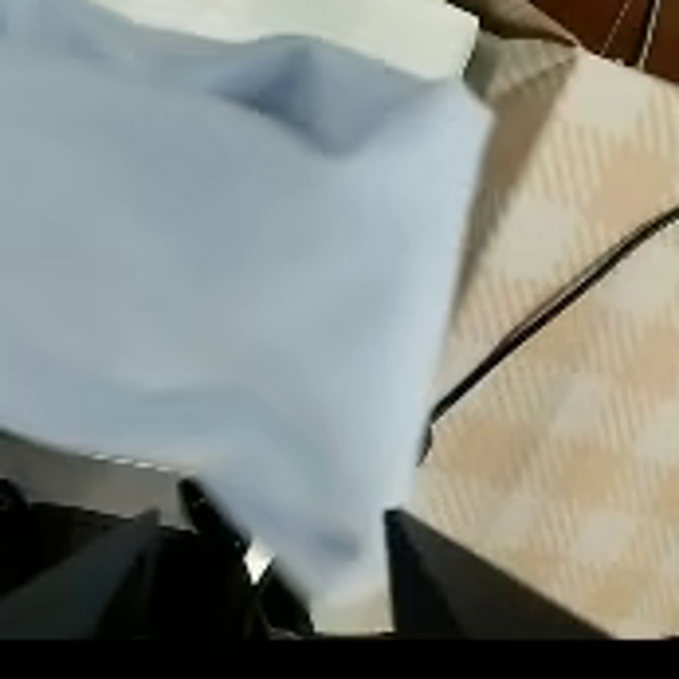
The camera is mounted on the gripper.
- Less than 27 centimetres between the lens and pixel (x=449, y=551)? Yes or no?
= yes
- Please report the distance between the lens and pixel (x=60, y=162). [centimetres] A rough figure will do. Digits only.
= 33
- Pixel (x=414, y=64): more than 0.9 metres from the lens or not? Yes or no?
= no
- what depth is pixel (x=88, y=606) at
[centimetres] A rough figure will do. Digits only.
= 14
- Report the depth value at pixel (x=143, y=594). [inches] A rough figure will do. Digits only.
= 7
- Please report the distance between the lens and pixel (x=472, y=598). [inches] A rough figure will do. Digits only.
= 6
